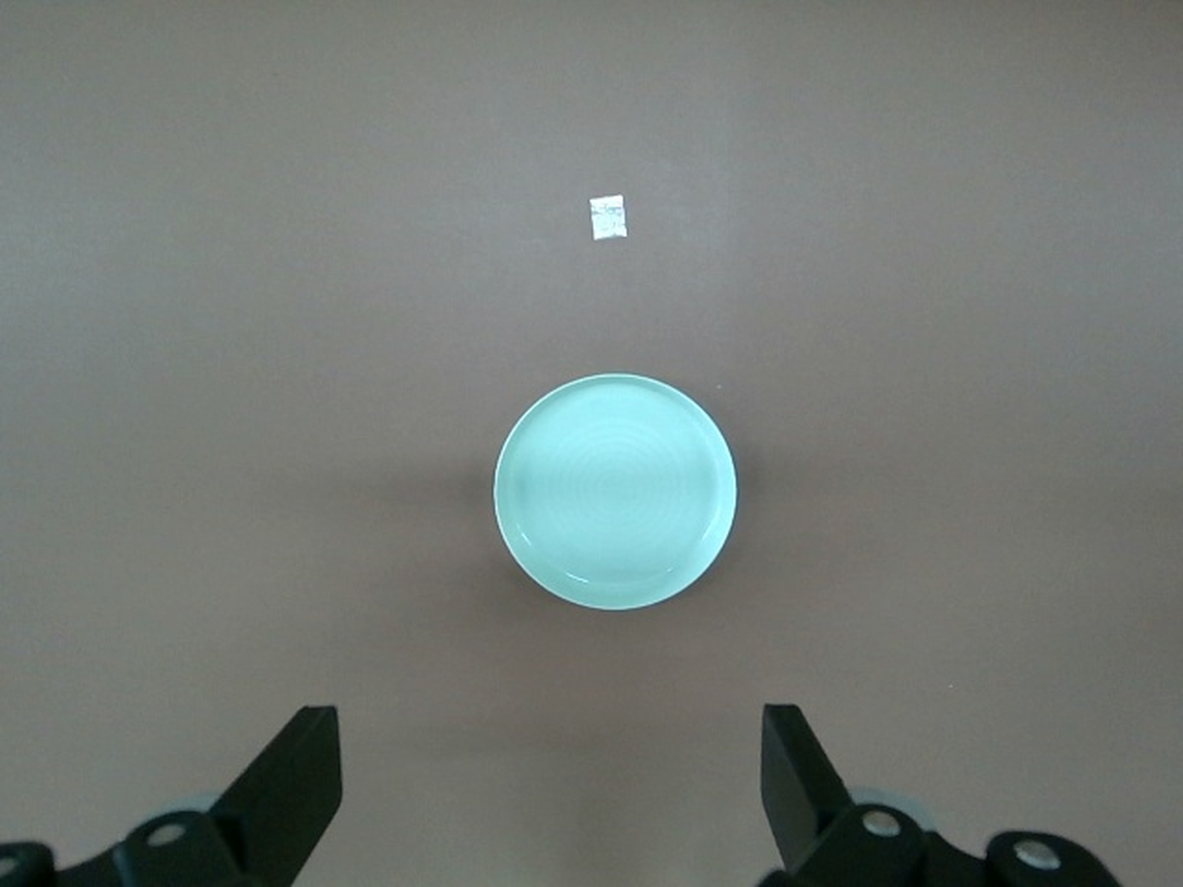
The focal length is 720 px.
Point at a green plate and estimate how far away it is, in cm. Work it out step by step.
Location: (614, 488)
Edges: (494, 491), (734, 491)
Size in the image = 734 - 494 = 240 px
True size: about 18.4 cm
Depth = focal length * true size / size in the image = 720 * 18.4 / 240 = 55.2 cm
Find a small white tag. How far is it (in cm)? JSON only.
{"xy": [605, 207], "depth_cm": 52.4}
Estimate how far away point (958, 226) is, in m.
0.526
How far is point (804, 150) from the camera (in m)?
0.517
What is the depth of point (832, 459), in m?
0.557
